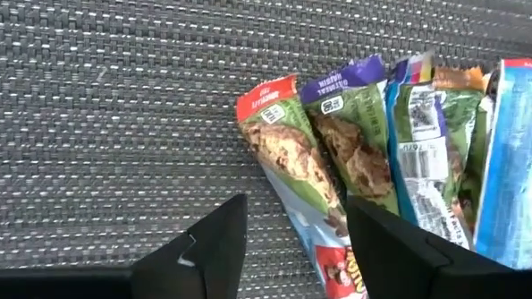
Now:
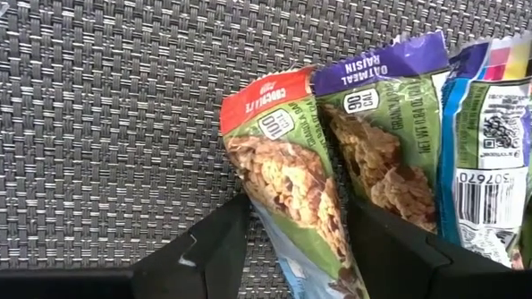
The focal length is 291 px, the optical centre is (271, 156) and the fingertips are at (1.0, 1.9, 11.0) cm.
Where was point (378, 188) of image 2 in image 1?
[351, 162]
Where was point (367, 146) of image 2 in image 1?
[339, 134]
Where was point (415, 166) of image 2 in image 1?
[372, 144]
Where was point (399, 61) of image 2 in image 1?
[354, 76]
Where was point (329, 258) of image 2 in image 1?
[319, 200]
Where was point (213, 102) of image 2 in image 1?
[228, 99]
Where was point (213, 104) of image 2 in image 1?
[229, 103]
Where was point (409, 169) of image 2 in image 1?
[369, 147]
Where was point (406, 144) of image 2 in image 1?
[365, 130]
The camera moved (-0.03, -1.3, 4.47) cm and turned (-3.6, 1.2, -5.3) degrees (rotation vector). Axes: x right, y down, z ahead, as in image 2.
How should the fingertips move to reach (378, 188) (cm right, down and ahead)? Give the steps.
In image 1: (351, 162)
Lens distortion: small
Without the rotation = (351, 162) rotated by (3.6, -1.2, 5.3) degrees = (344, 151)
Shift in y = 151 − 188 = -37 px
Pixels from centre = 151 − 156 = -5 px
Depth = (focal length × move down − pixels from centre × move ahead) ÷ shift = (291 × (-1.3) − (-5) × 4.47) ÷ (-37) = (-378.3 − (-22.35)) ÷ (-37) = -355.95 ÷ (-37) = 9.6 cm
Right of the camera = (x − centre x) × depth ÷ focal length = (378 − 271) × 9.6 ÷ 291 = 3.5 cm
Down from the camera = (y − centre y) × depth ÷ focal length = (188 − 156) × 9.6 ÷ 291 = 1.1 cm
Offset = (right, down, depth) − fingertips = (3.5, 1.1, 9.6) − (1.0, 1.9, 11.0) = (2.5, -0.8, -1.4) cm
Is that point where the fingertips would close? maybe
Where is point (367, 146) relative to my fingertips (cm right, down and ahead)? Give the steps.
In image 1: (339, 134)
Lens distortion: small
Without the rotation = (339, 134) rotated by (3.6, -1.2, 5.3) degrees = (336, 122)
Shift in x = 336 − 367 = -31 px
Pixels from centre = 336 − 271 = 65 px
Depth = (focal length × move right − pixels from centre × move ahead) ÷ shift = (291 × (-0.03) − 65 × 4.47) ÷ (-31) = (-8.73 − 290.55) ÷ (-31) = -299.28 ÷ (-31) = 9.7 cm
Right of the camera = (x − centre x) × depth ÷ focal length = (367 − 271) × 9.7 ÷ 291 = 3.2 cm
Down from the camera = (y − centre y) × depth ÷ focal length = (146 − 156) × 9.7 ÷ 291 = -0.3 cm
Offset = (right, down, depth) − fingertips = (3.2, -0.3, 9.7) − (1.0, 1.9, 11.0) = (2.2, -2.2, -1.3) cm
Is that point where the fingertips would close? no
